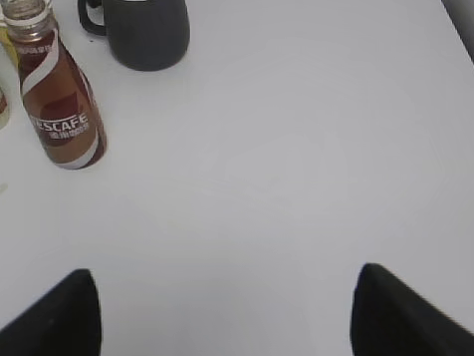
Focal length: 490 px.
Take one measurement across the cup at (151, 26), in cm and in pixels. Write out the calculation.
Physical span: about 11.9 cm
Edge pixels: (83, 26), (188, 26)
Apparent span = 188 - 83 = 105 px
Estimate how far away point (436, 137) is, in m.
0.465
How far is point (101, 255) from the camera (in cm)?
39.3
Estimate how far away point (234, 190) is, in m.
0.430
